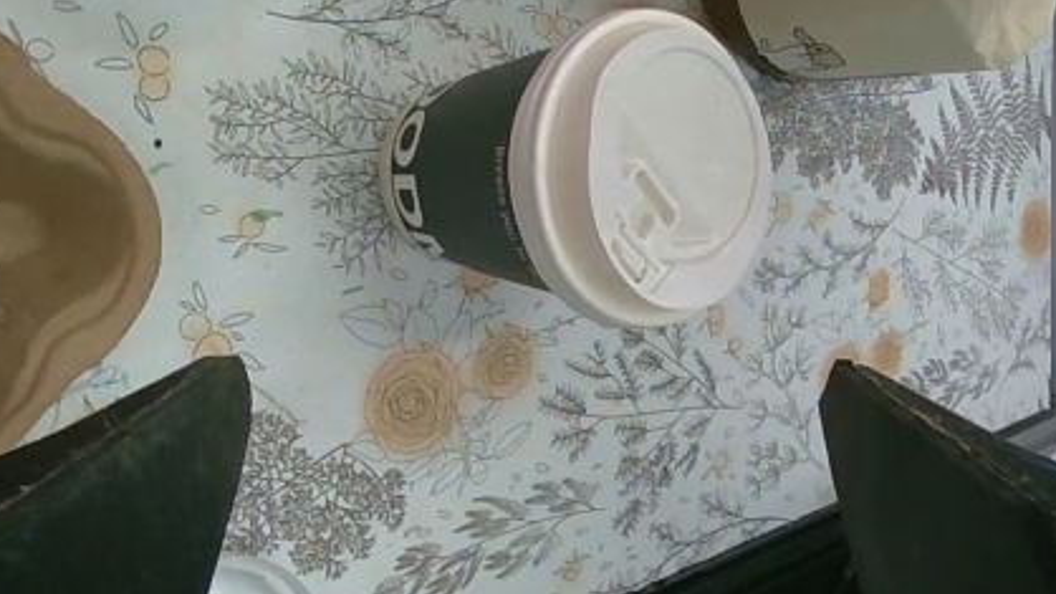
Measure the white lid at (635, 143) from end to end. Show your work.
Real size: about 8.4 cm
Opposite edges: (610, 16), (671, 321)
Size in the image = sqrt((671 - 610)^2 + (321 - 16)^2) = 311 px
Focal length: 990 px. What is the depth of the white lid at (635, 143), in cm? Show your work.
Distance from the camera = focal length * real size / size in the image = 990 * 8.4 / 311 = 26.7 cm
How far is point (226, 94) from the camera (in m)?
0.312
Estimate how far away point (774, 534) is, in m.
0.501
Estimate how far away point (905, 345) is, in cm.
55.7
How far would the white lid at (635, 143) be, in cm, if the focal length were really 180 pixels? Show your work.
Distance from the camera = focal length * real size / size in the image = 180 * 8.4 / 311 = 4.9 cm
